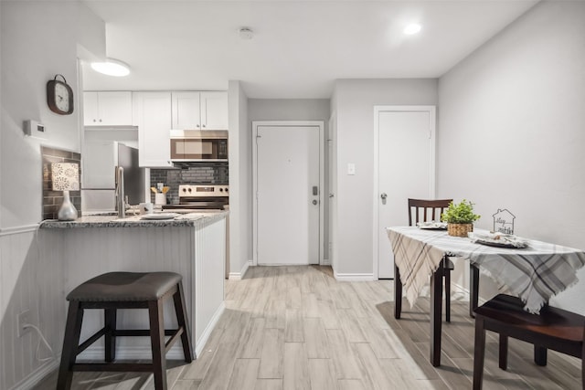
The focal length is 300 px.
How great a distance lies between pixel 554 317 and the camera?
4.72 ft

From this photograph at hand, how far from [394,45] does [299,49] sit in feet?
2.81

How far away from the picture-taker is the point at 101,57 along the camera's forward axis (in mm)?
2258

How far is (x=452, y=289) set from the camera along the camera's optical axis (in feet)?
10.3

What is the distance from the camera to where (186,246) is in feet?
5.98

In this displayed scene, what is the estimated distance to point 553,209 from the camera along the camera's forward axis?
77.7 inches

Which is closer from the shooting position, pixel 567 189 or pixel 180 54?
pixel 567 189

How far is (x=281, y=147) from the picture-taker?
4.20 metres

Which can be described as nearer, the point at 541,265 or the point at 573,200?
the point at 541,265

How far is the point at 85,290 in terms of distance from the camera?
1416 millimetres

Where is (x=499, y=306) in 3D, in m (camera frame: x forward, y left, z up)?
(1.55, -1.08, -0.58)

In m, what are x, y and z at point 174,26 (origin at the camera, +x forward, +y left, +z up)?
(2.36, 0.94, 1.34)

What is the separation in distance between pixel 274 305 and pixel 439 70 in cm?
302

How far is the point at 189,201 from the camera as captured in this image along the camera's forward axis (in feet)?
12.9

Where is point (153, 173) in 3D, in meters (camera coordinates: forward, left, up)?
(4.26, 1.99, 0.30)

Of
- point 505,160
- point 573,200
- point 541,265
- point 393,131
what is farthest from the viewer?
point 393,131

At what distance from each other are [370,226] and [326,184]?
3.32 ft

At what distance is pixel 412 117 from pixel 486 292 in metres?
2.00

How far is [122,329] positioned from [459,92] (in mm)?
3580

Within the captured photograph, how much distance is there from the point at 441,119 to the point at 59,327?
3902 millimetres

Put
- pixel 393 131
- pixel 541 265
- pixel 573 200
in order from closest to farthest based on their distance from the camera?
1. pixel 541 265
2. pixel 573 200
3. pixel 393 131

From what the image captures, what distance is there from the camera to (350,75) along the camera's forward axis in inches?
133

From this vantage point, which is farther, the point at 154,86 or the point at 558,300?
the point at 154,86
